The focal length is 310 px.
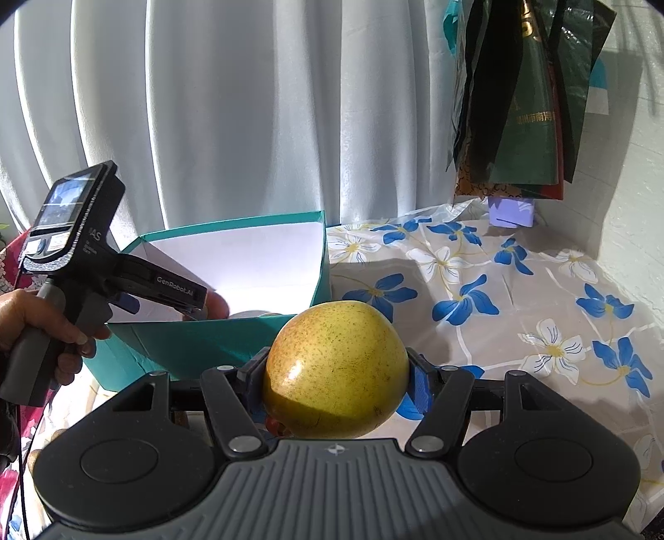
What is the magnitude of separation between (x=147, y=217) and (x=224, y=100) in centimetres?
26.3

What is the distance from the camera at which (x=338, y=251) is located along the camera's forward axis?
0.52 m

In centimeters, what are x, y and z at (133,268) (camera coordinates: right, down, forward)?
(-15.5, -0.9, 20.1)

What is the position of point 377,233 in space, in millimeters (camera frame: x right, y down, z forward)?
(75, -85, 554)

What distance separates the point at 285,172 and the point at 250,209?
0.10m

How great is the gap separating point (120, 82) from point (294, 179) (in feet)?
1.30

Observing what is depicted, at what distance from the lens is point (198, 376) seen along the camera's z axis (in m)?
0.25

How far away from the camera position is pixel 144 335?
0.739ft

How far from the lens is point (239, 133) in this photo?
1.591ft

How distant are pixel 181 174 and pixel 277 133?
0.19 m

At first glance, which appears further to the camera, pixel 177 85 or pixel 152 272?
pixel 177 85

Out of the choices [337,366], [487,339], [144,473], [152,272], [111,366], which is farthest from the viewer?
[487,339]

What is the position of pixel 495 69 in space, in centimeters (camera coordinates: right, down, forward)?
(19.2, -25.3, 27.2)

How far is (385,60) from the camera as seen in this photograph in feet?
1.42

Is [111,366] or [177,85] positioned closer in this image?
[111,366]

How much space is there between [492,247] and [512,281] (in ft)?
0.34

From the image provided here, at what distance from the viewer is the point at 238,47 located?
0.40 metres

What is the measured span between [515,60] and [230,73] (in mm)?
434

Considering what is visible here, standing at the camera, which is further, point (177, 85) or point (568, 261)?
point (568, 261)

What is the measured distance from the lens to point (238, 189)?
54.2 cm

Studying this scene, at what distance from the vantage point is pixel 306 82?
0.45 meters

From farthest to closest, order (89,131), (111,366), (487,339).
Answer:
1. (89,131)
2. (487,339)
3. (111,366)

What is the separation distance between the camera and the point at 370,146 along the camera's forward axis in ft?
1.72
